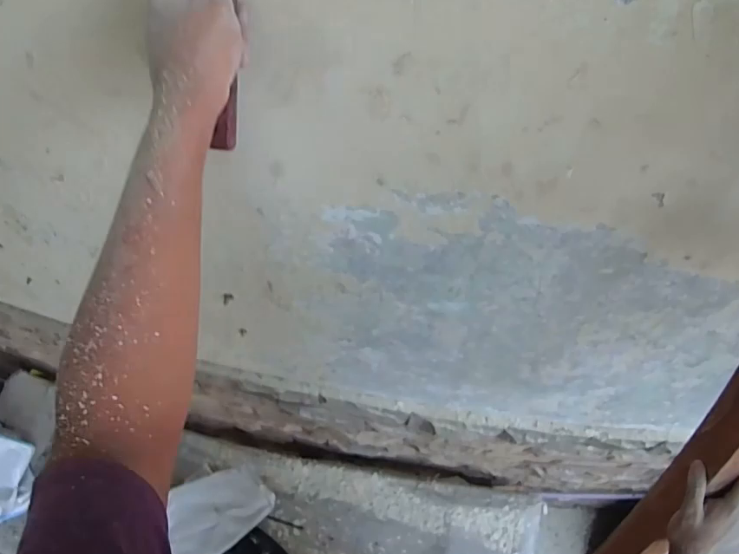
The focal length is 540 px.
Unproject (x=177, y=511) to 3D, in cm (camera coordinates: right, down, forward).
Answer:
(-49.9, 64.7, 127.9)

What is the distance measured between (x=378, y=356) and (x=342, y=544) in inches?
28.84

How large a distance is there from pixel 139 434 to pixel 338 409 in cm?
89.8

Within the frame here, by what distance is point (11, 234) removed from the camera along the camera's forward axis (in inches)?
30.30

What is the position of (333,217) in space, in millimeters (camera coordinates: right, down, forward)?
(-38, -64, 571)

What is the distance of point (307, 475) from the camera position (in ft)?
4.62

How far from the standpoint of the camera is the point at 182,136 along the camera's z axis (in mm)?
280

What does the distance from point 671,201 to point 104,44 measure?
53.8 centimetres

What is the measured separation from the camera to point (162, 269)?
28.6cm

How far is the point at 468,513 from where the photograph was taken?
134.6 cm

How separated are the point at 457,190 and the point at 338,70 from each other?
0.17 metres

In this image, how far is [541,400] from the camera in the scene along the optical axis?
0.95m

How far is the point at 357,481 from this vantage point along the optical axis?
1411mm

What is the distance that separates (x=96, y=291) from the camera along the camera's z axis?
0.28 meters

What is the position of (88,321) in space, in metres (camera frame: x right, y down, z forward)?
(-0.160, 0.028, 0.275)

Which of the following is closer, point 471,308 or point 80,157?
point 80,157

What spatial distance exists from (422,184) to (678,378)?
63.7 cm

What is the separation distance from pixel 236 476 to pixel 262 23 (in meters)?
1.22

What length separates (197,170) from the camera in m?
0.30
